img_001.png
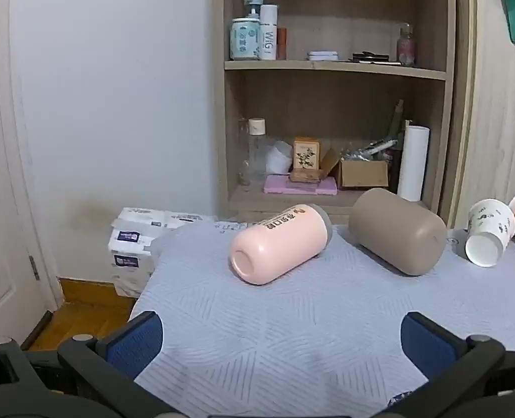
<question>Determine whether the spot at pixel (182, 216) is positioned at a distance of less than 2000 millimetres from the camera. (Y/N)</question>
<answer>Y.</answer>
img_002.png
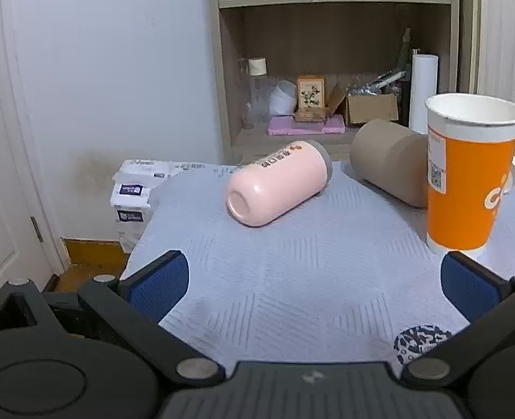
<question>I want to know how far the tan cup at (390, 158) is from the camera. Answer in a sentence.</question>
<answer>From the viewpoint of this photo, the tan cup at (390, 158) is 395 millimetres away.</answer>
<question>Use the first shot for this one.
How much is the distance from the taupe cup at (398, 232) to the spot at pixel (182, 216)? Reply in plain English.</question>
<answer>Straight-line distance, the taupe cup at (398, 232) to the spot at pixel (182, 216): 771 millimetres.</answer>
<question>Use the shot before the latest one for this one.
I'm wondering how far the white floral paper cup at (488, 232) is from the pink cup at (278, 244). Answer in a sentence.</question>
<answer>The vector from the pink cup at (278, 244) to the white floral paper cup at (488, 232) has a length of 259 millimetres.</answer>
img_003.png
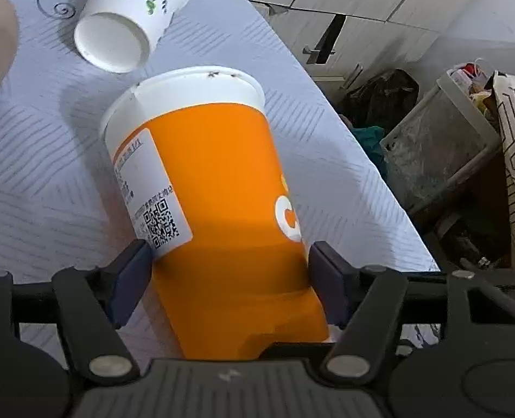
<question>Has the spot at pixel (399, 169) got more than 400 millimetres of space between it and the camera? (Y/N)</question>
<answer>Y.</answer>
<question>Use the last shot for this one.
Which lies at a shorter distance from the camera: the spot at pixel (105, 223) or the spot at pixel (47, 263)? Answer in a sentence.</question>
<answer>In the comparison between the spot at pixel (105, 223) and the spot at pixel (47, 263), the closer to the camera is the spot at pixel (47, 263).</answer>
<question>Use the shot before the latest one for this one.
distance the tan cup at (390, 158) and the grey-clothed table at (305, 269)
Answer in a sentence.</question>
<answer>From the tan cup at (390, 158) to the grey-clothed table at (305, 269) it is 155 millimetres.</answer>
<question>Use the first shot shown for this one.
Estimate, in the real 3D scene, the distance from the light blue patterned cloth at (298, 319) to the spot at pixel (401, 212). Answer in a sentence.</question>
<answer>The light blue patterned cloth at (298, 319) and the spot at pixel (401, 212) sit about 168 millimetres from each other.</answer>
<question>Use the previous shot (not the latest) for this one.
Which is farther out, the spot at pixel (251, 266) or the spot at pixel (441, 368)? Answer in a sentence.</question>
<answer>Between the spot at pixel (251, 266) and the spot at pixel (441, 368), the more distant from the lens is the spot at pixel (251, 266).</answer>
